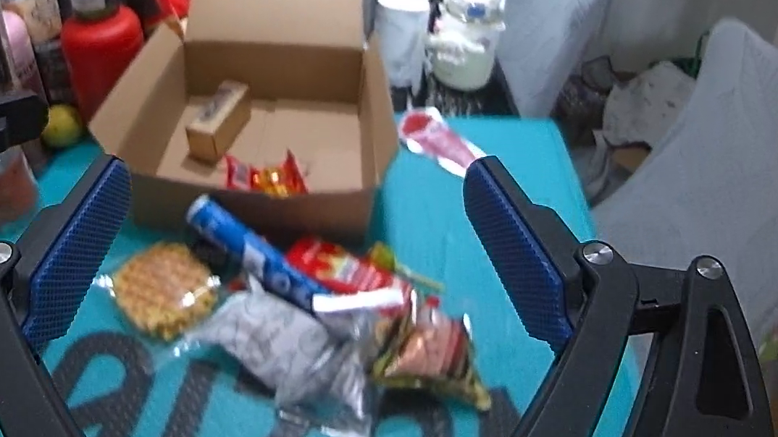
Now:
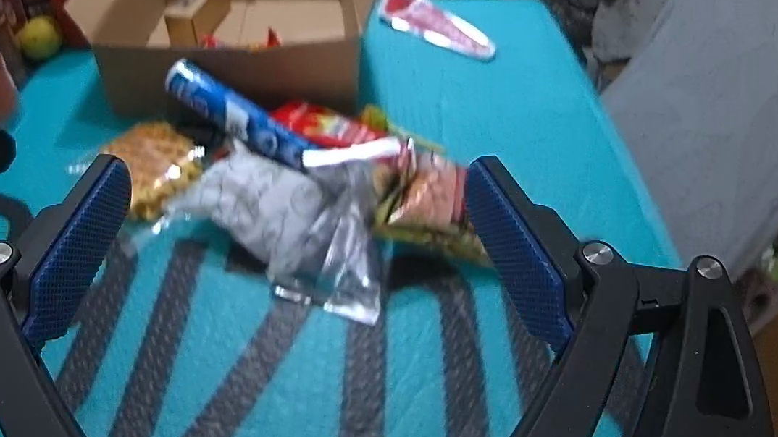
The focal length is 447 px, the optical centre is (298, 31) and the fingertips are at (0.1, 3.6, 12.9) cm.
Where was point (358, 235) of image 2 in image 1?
[357, 379]
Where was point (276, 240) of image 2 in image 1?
[283, 376]
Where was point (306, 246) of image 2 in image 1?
[309, 382]
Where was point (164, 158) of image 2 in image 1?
[182, 285]
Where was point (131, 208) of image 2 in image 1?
[150, 327]
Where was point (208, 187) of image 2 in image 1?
[225, 324]
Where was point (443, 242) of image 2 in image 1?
[431, 385]
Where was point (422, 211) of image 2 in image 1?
[416, 365]
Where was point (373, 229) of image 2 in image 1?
[370, 377]
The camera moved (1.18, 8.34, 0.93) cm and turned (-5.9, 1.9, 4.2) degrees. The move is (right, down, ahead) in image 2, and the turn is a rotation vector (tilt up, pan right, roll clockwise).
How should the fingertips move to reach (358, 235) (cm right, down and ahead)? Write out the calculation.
In image 1: (357, 379)
Lens distortion: too large to triangulate
Depth by eye ≈ 24.5 cm
Right of the camera ≈ 3.6 cm
Down from the camera ≈ 12.2 cm
From the fingertips = (right, down, depth) - fingertips = (3.6, 12.2, 24.5) - (0.1, 3.6, 12.9) = (3.5, 8.6, 11.6) cm
Is that point where the fingertips would close? no
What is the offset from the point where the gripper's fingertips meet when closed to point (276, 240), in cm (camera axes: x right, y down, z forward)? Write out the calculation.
In image 1: (283, 376)
Lens distortion: too large to triangulate
Depth by eye ≈ 25.2 cm
Right of the camera ≈ -1.3 cm
Down from the camera ≈ 12.8 cm
From the fingertips = (right, down, depth) - fingertips = (-1.3, 12.8, 25.2) - (0.1, 3.6, 12.9) = (-1.4, 9.2, 12.3) cm
Is that point where the fingertips would close? no
